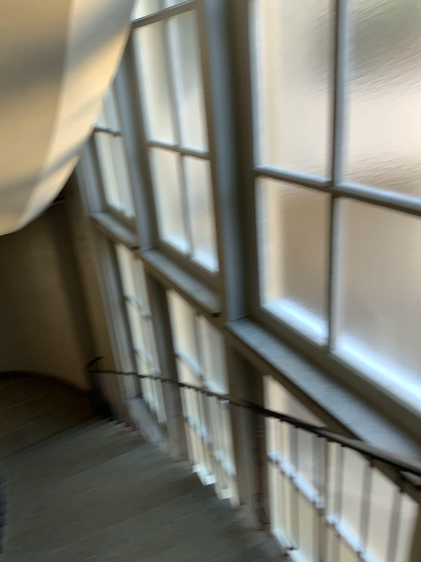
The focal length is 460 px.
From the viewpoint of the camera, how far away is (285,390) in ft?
8.61

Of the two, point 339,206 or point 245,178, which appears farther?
point 245,178

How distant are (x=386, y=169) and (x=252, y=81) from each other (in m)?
0.96

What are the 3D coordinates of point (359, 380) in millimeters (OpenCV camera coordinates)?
(726, 507, 2248)

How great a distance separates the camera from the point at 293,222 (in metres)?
2.30

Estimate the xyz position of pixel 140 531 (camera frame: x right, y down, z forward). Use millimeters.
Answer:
(-465, 1721, 3123)

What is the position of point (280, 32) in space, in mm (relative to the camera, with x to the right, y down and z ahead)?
(351, -1191, 2291)

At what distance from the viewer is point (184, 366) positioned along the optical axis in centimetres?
459

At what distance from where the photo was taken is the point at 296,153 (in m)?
2.28

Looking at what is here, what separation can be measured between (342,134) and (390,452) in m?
1.34

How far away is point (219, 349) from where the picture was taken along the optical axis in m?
3.20

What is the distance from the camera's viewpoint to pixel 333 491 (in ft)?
8.81

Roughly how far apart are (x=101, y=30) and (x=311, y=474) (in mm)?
2828

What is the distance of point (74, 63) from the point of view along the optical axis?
2.49m

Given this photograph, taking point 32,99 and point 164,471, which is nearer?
point 32,99

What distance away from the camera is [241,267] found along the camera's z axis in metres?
2.88

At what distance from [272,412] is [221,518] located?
0.76 m

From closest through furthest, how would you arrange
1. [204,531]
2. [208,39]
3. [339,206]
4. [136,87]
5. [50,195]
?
[339,206]
[208,39]
[204,531]
[136,87]
[50,195]

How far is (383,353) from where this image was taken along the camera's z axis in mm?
2371

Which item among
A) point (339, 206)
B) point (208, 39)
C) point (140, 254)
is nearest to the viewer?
point (339, 206)

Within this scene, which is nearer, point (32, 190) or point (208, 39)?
point (208, 39)

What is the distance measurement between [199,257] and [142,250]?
1.86ft

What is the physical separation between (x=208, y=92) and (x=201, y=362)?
228cm
